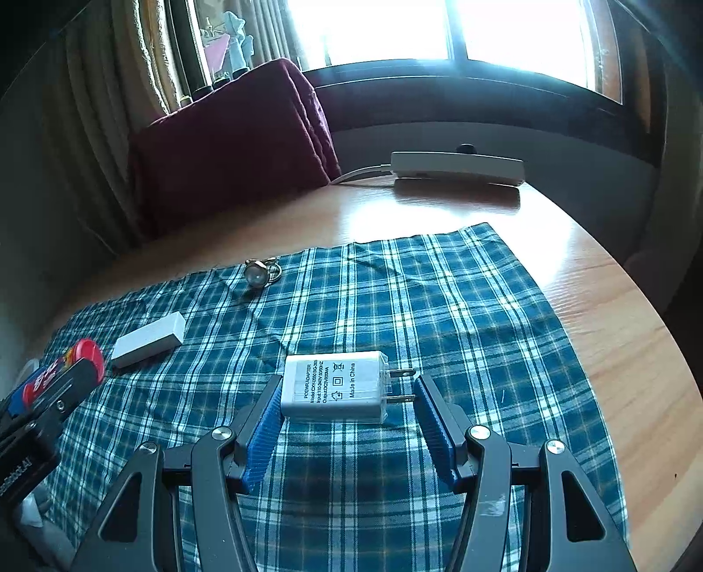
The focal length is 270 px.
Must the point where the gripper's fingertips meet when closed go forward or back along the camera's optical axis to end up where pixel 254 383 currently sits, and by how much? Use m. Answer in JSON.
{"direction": "forward", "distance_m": 0.031}

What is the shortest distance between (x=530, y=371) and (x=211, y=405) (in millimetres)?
201

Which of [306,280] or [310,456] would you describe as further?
[306,280]

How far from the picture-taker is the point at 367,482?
112 mm

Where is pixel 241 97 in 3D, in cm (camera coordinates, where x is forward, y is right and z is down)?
(30.7, -17.9, -34.1)

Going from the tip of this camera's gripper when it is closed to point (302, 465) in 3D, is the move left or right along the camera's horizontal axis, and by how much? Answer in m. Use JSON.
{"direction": "left", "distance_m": 0.027}

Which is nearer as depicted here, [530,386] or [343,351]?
[530,386]

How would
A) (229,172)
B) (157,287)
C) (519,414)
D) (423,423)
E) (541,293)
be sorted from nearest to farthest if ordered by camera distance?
(423,423)
(519,414)
(541,293)
(157,287)
(229,172)

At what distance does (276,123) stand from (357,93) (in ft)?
0.760

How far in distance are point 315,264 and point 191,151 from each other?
1.269 ft

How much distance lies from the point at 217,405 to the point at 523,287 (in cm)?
22.9

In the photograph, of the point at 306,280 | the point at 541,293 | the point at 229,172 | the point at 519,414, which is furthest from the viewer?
the point at 229,172

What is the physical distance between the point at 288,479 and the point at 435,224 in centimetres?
25.4

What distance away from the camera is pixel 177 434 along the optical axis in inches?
5.51

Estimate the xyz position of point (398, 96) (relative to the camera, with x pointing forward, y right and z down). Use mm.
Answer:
(434, 95, -449)

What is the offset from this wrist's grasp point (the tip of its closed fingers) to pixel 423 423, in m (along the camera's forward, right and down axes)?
(-0.033, 0.026, 0.008)

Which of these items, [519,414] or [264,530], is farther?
[519,414]

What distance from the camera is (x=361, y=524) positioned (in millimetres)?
97

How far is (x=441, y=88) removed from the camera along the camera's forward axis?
41.2 centimetres

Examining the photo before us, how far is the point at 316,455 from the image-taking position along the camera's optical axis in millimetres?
126

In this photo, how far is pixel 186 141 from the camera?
1.172 ft

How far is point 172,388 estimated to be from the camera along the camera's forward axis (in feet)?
0.542

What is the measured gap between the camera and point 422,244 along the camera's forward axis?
0.236 m

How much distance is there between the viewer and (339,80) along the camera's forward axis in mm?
465

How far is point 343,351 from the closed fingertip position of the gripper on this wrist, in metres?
0.039

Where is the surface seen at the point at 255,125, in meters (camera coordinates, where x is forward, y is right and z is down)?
(0.337, -0.155, -0.293)

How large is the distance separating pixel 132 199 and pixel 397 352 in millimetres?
668
